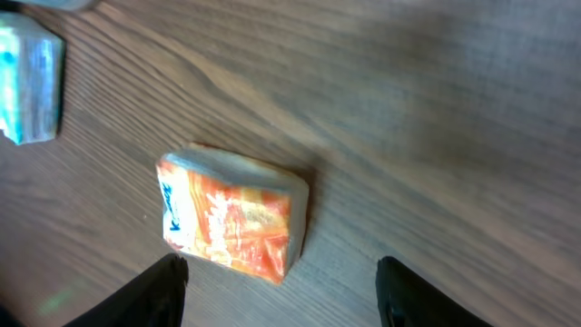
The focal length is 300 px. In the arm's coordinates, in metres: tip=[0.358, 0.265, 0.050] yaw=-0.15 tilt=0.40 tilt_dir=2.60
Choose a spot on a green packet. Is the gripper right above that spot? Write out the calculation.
Green packet: pixel (31, 46)
Where the gripper would land: (329, 204)
Error right in the picture ≈ -0.181 m
Error up in the picture ≈ 0.077 m
Picture right, in the arm's axes = (cos(yaw), sin(yaw)) = (cos(-0.15), sin(-0.15)) = (0.989, -0.149)
Picture up, in the arm's axes = (-sin(yaw), cos(yaw)) = (0.149, 0.989)
Move = error right * picture right + error up * picture up = -0.181 * (0.989, -0.149) + 0.077 * (0.149, 0.989) = (-0.168, 0.103) m
Target = tip + move = (0.358, 0.265) + (-0.168, 0.103) = (0.190, 0.368) m
Distance to move = sqrt((-0.168)^2 + 0.103^2) = 0.197 m
Lined up (within 0.02 m)? 0.197 >= 0.02, so no
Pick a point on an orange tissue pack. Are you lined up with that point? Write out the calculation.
Orange tissue pack: pixel (234, 200)
Where the gripper would land: (329, 204)
Error right in the picture ≈ -0.037 m
Error up in the picture ≈ 0.008 m
Picture right, in the arm's axes = (cos(yaw), sin(yaw)) = (cos(-0.15), sin(-0.15)) = (0.989, -0.149)
Picture up, in the arm's axes = (-sin(yaw), cos(yaw)) = (0.149, 0.989)
Move = error right * picture right + error up * picture up = -0.037 * (0.989, -0.149) + 0.008 * (0.149, 0.989) = (-0.035, 0.013) m
Target = tip + move = (0.358, 0.265) + (-0.035, 0.013) = (0.323, 0.278) m
Distance to move = sqrt((-0.035)^2 + 0.013^2) = 0.037 m
Lined up (within 0.02 m)? 0.037 >= 0.02, so no
